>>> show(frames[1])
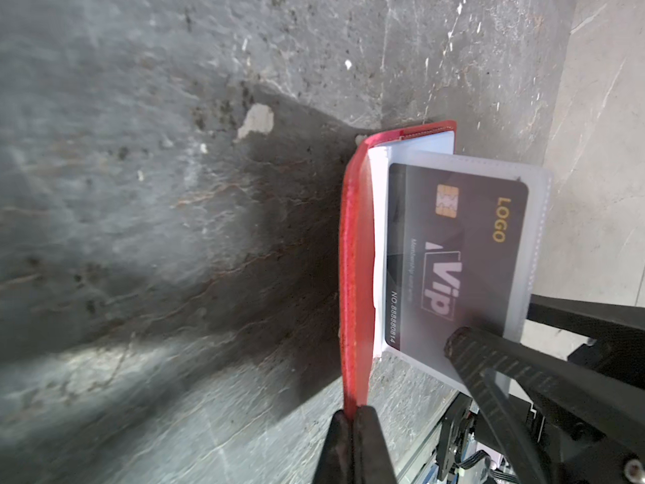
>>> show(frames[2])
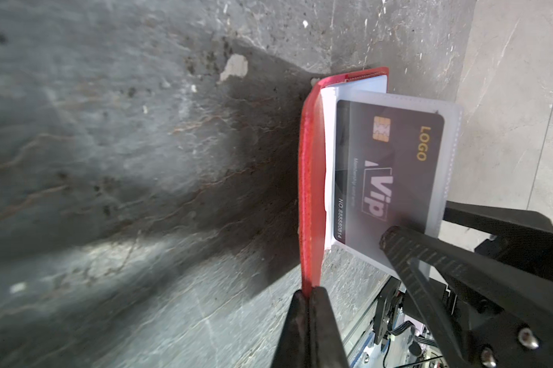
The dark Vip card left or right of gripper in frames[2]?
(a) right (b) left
(a)

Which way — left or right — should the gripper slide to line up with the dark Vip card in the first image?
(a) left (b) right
(b)

